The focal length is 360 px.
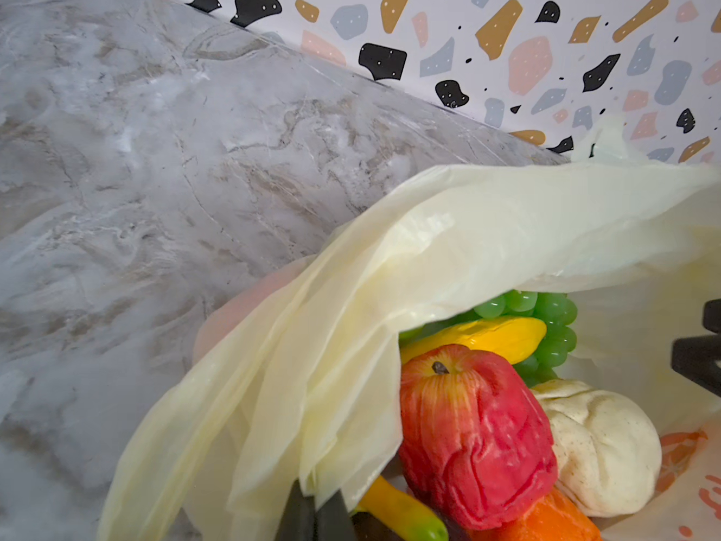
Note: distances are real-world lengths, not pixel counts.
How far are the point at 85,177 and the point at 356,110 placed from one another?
0.784 ft

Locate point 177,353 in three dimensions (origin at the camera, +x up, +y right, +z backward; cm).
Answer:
(-3.9, -9.0, -16.9)

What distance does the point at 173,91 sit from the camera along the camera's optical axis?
260 mm

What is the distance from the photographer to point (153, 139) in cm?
23.0

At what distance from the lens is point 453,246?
0.374ft

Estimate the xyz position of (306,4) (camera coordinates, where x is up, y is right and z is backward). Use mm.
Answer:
(249, -57, -377)

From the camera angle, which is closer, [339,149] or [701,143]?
[339,149]

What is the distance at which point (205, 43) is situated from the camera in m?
0.309

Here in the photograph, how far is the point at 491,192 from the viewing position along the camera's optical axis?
0.122 m

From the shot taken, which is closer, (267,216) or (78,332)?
(78,332)

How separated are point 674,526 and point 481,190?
185 millimetres

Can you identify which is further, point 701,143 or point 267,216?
point 701,143

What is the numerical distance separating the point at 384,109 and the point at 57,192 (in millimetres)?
293

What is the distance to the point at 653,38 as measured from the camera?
46.1 centimetres

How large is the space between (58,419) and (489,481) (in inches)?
6.69

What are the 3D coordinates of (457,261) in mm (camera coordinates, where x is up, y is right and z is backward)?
(2, 28, -113)

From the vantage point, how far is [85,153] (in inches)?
7.97

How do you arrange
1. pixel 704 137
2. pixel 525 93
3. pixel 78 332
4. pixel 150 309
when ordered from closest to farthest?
pixel 78 332
pixel 150 309
pixel 525 93
pixel 704 137

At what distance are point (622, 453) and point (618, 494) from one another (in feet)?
0.058

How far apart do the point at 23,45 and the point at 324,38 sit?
0.270 meters

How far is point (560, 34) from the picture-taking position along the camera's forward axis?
17.42 inches

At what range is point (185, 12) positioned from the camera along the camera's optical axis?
0.318 metres

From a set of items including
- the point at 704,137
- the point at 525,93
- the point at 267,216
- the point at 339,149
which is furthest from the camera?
the point at 704,137
